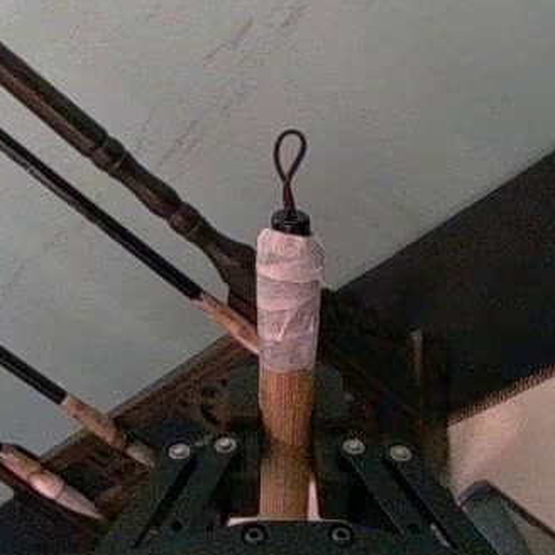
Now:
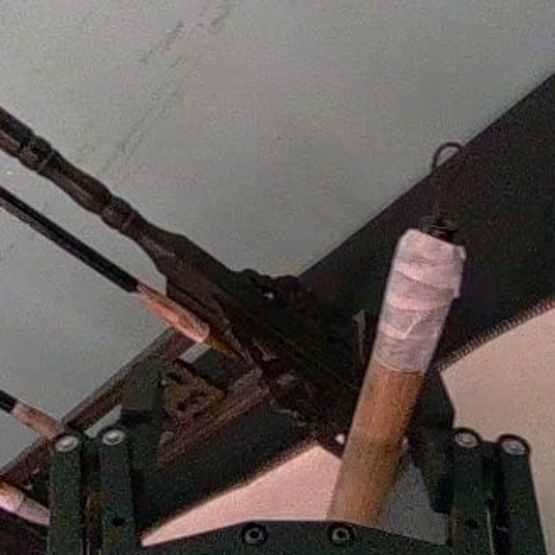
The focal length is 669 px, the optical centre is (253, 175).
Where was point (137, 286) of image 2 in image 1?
[200, 294]
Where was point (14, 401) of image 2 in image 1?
[64, 394]
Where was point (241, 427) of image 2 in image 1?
hidden
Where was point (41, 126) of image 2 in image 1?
[100, 116]
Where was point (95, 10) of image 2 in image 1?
[164, 5]
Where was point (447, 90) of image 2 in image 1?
[519, 107]
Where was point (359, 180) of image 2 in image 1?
[418, 192]
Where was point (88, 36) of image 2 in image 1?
[155, 30]
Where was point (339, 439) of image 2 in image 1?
hidden
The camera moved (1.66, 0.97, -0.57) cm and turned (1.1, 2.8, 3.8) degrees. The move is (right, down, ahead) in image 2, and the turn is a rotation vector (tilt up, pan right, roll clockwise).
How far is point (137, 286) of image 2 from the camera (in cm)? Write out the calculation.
Same point in image 1: (200, 294)
Lens distortion: small
Corrected for the turn = (200, 294) rotated by (-1.1, -2.8, -3.8) degrees = (175, 312)
Shift in x = 175 - 137 = 38 px
Pixels from centre = 175 - 253 = -78 px
Depth = (focal length * move right - pixels from centre * move ahead) / shift = (669 * 1.66 - (-78) * (-0.57)) / 38 = (1110.54 - 44.46) / 38 = 1066.08 / 38 = 28.1 cm
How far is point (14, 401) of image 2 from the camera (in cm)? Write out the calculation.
Same point in image 1: (64, 394)
Lens distortion: small
Corrected for the turn = (64, 394) rotated by (-1.1, -2.8, -3.8) degrees = (43, 425)
Shift in x = 43 - 14 = 29 px
Pixels from centre = 43 - 253 = -210 px
Depth = (focal length * move right - pixels from centre * move ahead) / shift = (669 * 1.66 - (-210) * (-0.57)) / 29 = (1110.54 - 119.7) / 29 = 990.84 / 29 = 34.2 cm
